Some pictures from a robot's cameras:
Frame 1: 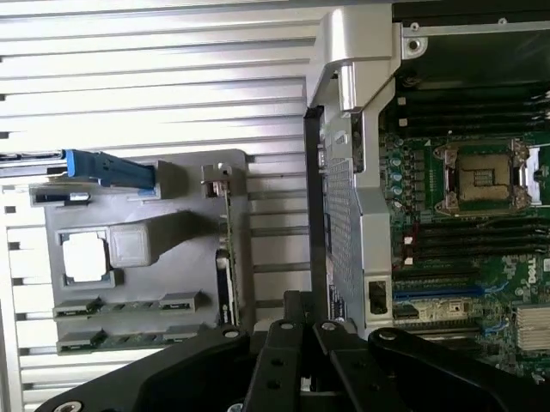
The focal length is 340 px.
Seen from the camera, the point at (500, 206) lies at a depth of 345 millimetres.
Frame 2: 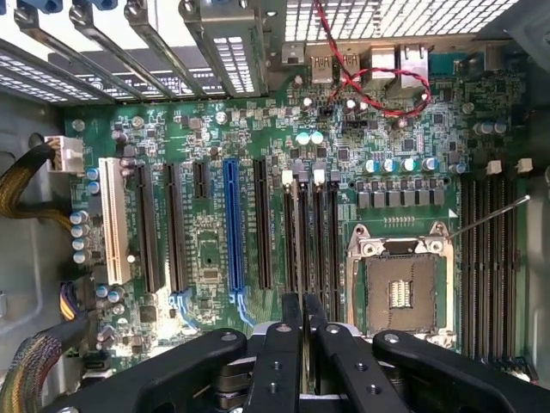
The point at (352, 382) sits 78 millimetres from the camera.
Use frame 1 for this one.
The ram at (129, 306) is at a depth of 358 millimetres.
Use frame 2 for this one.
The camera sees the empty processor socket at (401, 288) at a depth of 241 millimetres.
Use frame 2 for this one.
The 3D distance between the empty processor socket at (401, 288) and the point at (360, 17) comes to 176 millimetres.
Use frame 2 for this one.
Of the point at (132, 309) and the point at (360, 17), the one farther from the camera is the point at (132, 309).
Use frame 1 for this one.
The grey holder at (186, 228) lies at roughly 342 millimetres from the camera.
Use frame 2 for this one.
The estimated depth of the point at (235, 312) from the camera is 245 millimetres.
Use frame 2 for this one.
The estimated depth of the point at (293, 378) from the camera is 80 millimetres.
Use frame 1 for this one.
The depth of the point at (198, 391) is 93 millimetres.
